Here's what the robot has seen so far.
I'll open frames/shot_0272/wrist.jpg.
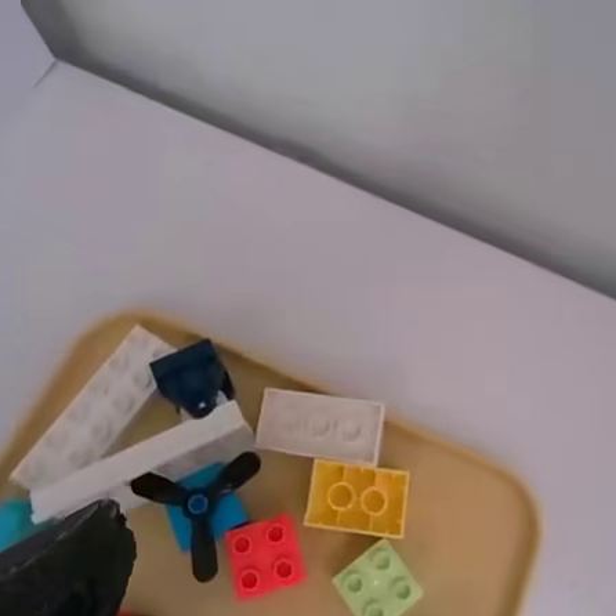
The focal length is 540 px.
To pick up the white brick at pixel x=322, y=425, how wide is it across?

3.3 cm

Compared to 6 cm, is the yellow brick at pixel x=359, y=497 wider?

no

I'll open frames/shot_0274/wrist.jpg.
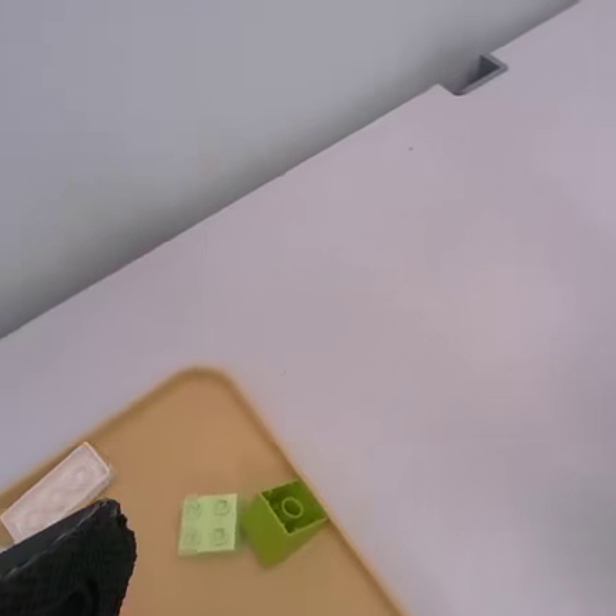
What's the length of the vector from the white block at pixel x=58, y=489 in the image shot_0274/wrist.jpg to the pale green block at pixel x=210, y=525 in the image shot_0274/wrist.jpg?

10.8 cm

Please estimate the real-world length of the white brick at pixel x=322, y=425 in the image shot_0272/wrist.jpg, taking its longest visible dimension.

6.5 cm

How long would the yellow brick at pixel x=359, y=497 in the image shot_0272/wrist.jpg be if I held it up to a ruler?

4.8 cm

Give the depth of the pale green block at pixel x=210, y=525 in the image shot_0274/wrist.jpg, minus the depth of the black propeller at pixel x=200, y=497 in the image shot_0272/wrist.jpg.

5.6 cm

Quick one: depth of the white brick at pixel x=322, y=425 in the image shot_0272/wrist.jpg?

28.3 cm

